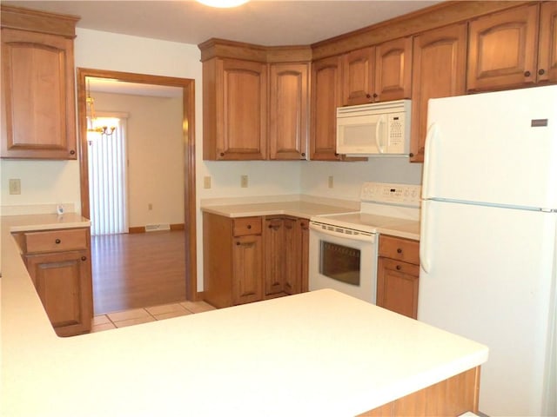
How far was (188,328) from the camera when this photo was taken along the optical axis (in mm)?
1283

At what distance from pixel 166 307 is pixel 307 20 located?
2722mm

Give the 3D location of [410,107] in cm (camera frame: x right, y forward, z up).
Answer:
(92, 324, 70)

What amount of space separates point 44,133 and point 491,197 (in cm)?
297

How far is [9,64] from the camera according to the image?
10.5 feet

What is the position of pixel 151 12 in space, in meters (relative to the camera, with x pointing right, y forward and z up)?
(-0.88, 3.23, 1.36)

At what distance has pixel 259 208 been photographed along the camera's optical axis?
4.15 metres

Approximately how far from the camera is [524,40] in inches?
101

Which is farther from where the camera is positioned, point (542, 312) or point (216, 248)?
point (216, 248)

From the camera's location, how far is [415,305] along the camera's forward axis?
291 cm

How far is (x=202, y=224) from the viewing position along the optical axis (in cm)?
437

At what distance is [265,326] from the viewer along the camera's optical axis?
1311mm

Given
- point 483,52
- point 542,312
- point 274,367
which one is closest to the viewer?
point 274,367

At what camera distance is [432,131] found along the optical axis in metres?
2.49

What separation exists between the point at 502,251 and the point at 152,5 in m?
2.59

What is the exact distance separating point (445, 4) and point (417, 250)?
156cm

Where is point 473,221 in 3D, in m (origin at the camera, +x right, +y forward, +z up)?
(0.98, 2.34, -0.07)

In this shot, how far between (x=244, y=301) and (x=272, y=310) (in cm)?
266

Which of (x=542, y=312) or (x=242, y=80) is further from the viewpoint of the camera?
(x=242, y=80)

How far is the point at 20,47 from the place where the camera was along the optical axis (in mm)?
3230

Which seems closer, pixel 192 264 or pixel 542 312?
pixel 542 312

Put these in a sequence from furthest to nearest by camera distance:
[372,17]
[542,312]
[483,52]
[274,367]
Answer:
[372,17]
[483,52]
[542,312]
[274,367]

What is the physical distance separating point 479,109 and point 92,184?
7.05 m
